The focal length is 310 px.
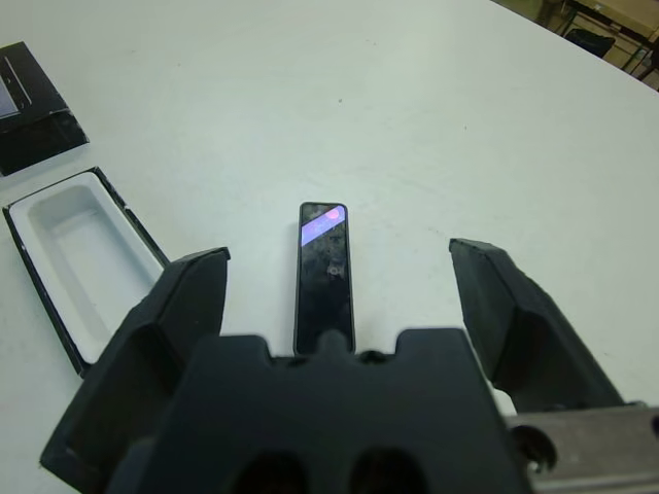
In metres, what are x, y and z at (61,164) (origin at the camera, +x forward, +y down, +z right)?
(0.190, -0.064, -0.177)

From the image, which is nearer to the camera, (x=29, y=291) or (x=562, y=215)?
(x=29, y=291)

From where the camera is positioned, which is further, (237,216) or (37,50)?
(37,50)

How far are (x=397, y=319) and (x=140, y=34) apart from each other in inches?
13.78

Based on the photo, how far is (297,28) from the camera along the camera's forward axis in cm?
32.4

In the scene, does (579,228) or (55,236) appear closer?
(55,236)

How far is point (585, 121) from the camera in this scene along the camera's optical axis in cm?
29.9

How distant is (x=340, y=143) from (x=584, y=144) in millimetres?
227

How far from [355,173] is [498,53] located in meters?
0.29

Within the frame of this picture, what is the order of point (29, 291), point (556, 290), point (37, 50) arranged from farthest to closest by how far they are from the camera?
point (37, 50)
point (556, 290)
point (29, 291)

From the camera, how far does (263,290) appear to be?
0.16 meters

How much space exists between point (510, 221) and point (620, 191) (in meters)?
0.12

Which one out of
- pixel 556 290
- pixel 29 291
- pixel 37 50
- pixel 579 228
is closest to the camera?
pixel 29 291

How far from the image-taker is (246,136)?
0.733ft

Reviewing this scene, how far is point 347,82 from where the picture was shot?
0.28m

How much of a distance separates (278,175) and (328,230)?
0.07 metres

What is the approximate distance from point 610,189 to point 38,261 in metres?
0.38

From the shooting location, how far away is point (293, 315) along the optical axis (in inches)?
6.18

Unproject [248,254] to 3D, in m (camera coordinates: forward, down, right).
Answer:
(0.172, -0.005, -0.052)

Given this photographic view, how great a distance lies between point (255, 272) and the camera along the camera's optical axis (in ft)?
0.55

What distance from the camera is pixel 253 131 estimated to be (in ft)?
0.75

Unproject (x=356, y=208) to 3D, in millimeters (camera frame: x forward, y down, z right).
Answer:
(200, -37, 11)

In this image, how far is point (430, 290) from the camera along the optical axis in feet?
0.57
